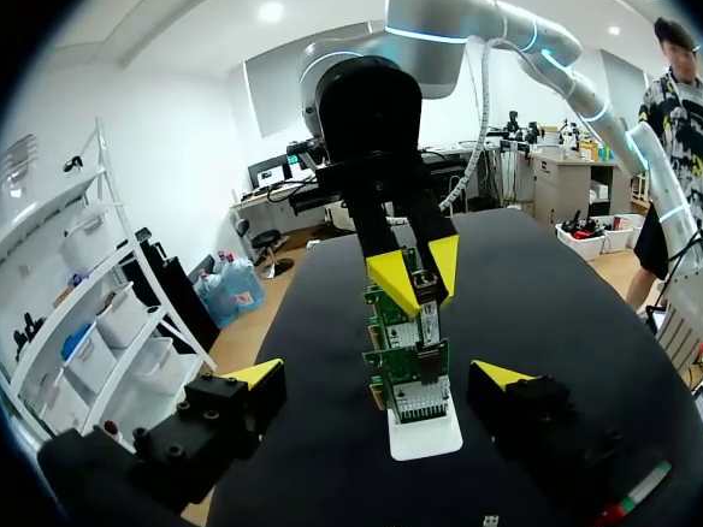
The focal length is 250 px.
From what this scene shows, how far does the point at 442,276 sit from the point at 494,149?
266.9 centimetres

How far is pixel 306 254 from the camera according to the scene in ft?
2.505

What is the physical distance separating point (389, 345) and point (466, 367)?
0.124 meters

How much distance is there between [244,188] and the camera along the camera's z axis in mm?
2919

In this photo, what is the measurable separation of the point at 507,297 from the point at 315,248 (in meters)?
0.563

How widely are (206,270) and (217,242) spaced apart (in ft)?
1.375

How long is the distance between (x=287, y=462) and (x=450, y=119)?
317.1cm

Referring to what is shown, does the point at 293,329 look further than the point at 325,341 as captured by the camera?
Yes

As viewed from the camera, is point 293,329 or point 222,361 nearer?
point 293,329

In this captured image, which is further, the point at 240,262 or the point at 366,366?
the point at 240,262

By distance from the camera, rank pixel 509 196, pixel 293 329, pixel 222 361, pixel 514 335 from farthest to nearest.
pixel 509 196
pixel 222 361
pixel 293 329
pixel 514 335

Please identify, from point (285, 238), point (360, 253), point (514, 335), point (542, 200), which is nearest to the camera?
point (514, 335)

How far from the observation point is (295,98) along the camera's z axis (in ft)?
8.555

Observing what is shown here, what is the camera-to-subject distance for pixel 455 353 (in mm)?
320

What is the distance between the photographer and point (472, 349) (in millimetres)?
314

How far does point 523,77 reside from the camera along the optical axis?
1868 mm

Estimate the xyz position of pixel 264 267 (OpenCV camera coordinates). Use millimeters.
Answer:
(-956, 41, 2661)

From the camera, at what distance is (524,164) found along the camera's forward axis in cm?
181.0

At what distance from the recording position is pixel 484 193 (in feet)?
8.340

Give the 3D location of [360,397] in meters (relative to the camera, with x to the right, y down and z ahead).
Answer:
(0.009, 0.177, 0.302)

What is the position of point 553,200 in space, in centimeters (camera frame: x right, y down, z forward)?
(155.3, -51.6, 147.0)

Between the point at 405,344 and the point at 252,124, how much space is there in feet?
11.359

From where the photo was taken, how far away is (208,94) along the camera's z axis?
2178 mm
